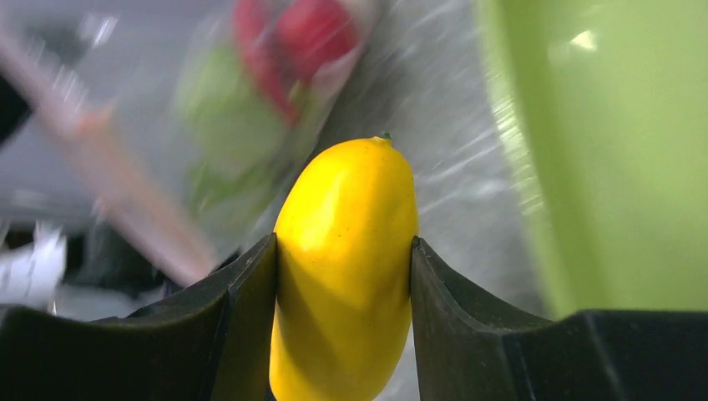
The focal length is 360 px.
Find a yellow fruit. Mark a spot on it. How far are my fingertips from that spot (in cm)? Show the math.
Where the fingertips would meet: pixel (346, 244), depth ≈ 14.9 cm
Yellow fruit: pixel (347, 219), depth ≈ 12.5 cm
Ahead = object depth - fingertip depth = 12.5 - 14.9 = -2.4 cm
Right of the fingertips ≈ 0.1 cm
Down from the fingertips ≈ -1.2 cm
Distance = √(ahead² + right² + down²) = √((-2.4)² + 0.1² + (-1.2)²) = 2.7 cm
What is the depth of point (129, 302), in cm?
36.2
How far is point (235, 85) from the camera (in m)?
0.267
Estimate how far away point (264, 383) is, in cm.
11.6
